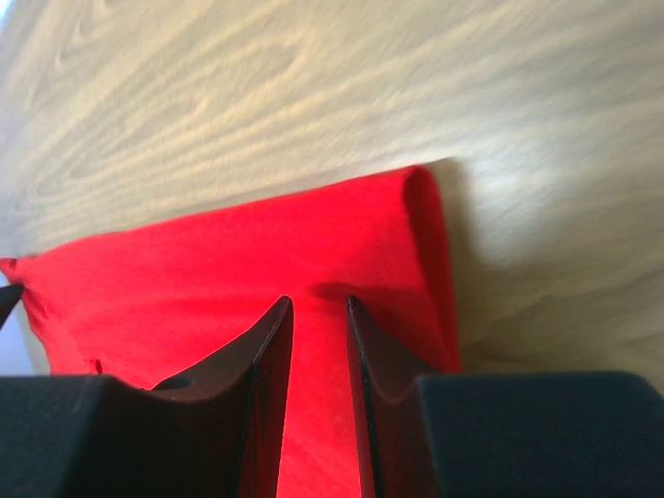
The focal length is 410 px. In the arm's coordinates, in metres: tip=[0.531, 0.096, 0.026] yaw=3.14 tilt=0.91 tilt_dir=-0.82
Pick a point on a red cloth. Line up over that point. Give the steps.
Red cloth: pixel (135, 305)
Spot straight below the gripper: (330, 299)
Gap right in the picture ≈ -0.185 m
Gap up in the picture ≈ -0.051 m
Picture right, in the arm's axes = (cos(yaw), sin(yaw)) = (cos(3.14), sin(3.14)) = (-1.000, 0.002)
Picture up, in the arm's axes = (-sin(yaw), cos(yaw)) = (-0.002, -1.000)
Move = gap right * picture right + gap up * picture up = -0.185 * (-1.000, 0.002) + (-0.051) * (-0.002, -1.000) = (0.185, 0.051) m
Goal = tip + move = (0.531, 0.096) + (0.185, 0.051) = (0.716, 0.147) m
Distance to move = sqrt(0.185^2 + 0.051^2) = 0.192 m
Lined up before moving (within 0.02 m)? 0.192 >= 0.02, so no
